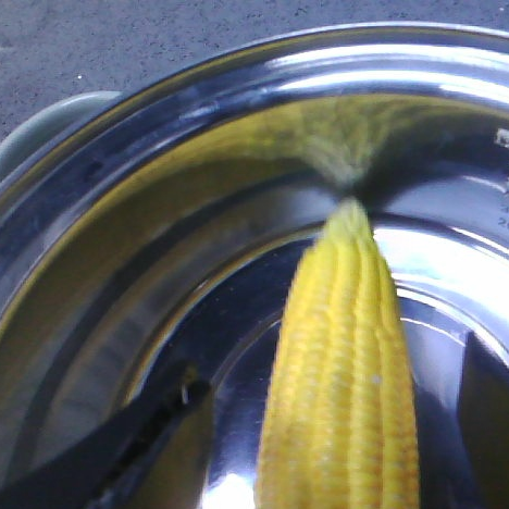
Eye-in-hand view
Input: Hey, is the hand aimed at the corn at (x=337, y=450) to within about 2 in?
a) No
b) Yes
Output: b)
